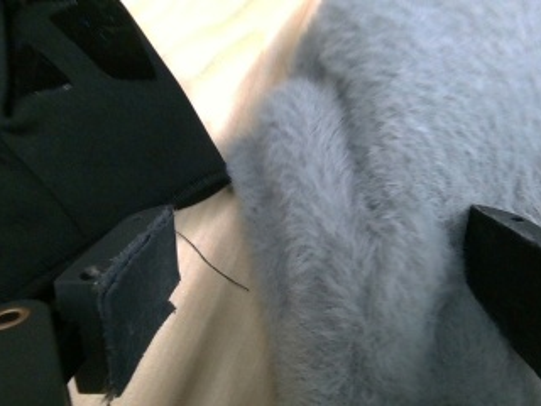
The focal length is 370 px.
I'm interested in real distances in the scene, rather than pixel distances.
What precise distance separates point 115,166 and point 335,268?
7.9cm

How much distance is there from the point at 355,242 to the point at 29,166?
0.10 m

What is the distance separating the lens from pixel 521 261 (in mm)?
77

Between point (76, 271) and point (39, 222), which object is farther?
point (39, 222)

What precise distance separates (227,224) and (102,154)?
4.8cm

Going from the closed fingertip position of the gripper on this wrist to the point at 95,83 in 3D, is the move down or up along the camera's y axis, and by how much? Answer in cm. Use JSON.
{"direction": "up", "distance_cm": 4.9}

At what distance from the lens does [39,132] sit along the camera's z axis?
0.396ft

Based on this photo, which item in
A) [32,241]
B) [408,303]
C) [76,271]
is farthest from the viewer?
[32,241]

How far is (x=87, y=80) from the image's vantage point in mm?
129

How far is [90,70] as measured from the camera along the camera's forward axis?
5.15 inches

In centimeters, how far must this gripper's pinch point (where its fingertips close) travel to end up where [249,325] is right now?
4.3

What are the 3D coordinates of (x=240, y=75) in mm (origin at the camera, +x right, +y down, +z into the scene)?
(-13, -56, 163)

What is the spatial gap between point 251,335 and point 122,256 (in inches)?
2.63

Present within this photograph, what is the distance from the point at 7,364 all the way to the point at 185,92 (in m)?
0.12

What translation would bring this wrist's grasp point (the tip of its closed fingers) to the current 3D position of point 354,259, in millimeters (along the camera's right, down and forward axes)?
(7, 7, -17)

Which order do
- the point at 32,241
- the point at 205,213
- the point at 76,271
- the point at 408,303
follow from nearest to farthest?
the point at 76,271, the point at 408,303, the point at 32,241, the point at 205,213

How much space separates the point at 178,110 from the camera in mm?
135

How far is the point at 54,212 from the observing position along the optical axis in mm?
115

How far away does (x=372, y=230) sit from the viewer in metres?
0.10

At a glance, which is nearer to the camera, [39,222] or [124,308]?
[124,308]

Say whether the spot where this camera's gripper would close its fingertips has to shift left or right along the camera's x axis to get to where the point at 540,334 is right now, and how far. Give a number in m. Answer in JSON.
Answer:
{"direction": "right", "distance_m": 0.040}

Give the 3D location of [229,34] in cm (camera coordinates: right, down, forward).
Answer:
(-1.9, -7.8, 17.0)

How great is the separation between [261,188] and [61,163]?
0.07 metres

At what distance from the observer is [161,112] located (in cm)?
13.3

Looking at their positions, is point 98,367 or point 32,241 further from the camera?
point 32,241

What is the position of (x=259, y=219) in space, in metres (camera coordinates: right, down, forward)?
(-0.004, 0.006, 0.133)

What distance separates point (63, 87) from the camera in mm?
127
